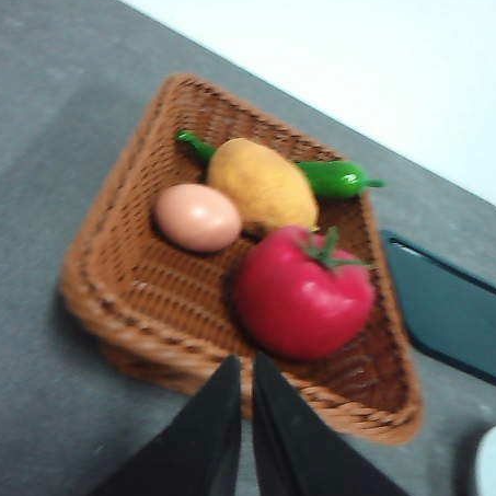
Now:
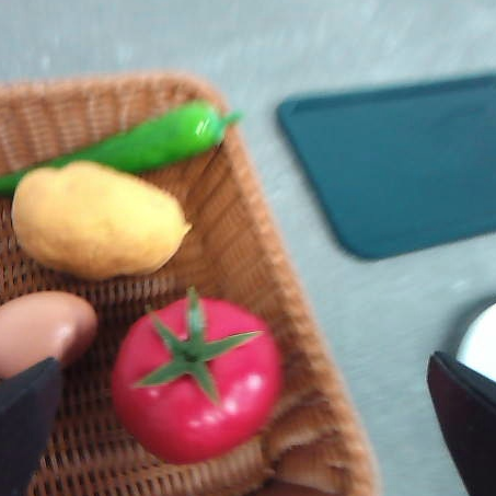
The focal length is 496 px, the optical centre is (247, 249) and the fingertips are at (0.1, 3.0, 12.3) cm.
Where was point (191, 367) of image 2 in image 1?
[321, 259]
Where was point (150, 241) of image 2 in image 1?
[298, 209]
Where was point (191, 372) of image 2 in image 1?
[320, 260]
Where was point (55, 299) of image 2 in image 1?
[223, 200]
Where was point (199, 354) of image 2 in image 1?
[328, 258]
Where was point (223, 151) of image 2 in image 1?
[357, 202]
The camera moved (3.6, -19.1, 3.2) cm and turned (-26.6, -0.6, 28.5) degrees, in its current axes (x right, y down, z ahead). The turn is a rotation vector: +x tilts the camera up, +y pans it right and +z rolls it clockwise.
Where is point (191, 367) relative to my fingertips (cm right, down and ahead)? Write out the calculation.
In image 1: (321, 259)
Lens distortion: small
Without the rotation = (321, 259) rotated by (26.6, 0.6, -28.5) degrees = (269, -22)
Disparity in y = -22 − 367 = -389 px
Pixels from centre = -22 − 249 = -271 px
Depth = (focal length × move down − pixels from centre × move ahead) / disparity = (496 × (-19.1) − (-271) × 3.2) / (-389) = (-9473.6 − (-867.2)) / (-389) = -8606.4 / (-389) = 22.1 cm
Right of the camera = (x − centre x) × depth / focal length = (191 − 247) × 22.1 / 496 = -2.5 cm
Down from the camera = (y − centre y) × depth / focal length = (367 − 249) × 22.1 / 496 = 5.3 cm
Offset = (right, down, depth) − fingertips = (-2.5, 5.3, 22.1) − (0.1, 3.0, 12.3) = (-2.6, 2.3, 9.8) cm
If I closed now, would that point be between the fingertips? no
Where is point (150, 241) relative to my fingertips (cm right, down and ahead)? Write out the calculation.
In image 1: (298, 209)
Lens distortion: small
Without the rotation = (298, 209) rotated by (26.6, 0.6, -28.5) degrees = (219, -67)
Disparity in y = -67 − 241 = -308 px
Pixels from centre = -67 − 249 = -316 px
Depth = (focal length × move down − pixels from centre × move ahead) / disparity = (496 × (-19.1) − (-316) × 3.2) / (-308) = (-9473.6 − (-1011.2)) / (-308) = -8462.4 / (-308) = 27.5 cm
Right of the camera = (x − centre x) × depth / focal length = (150 − 247) × 27.5 / 496 = -5.4 cm
Down from the camera = (y − centre y) × depth / focal length = (241 − 249) × 27.5 / 496 = -0.4 cm
Offset = (right, down, depth) − fingertips = (-5.4, -0.4, 27.5) − (0.1, 3.0, 12.3) = (-5.5, -3.4, 15.2) cm
If I closed now, would that point be between the fingertips? no
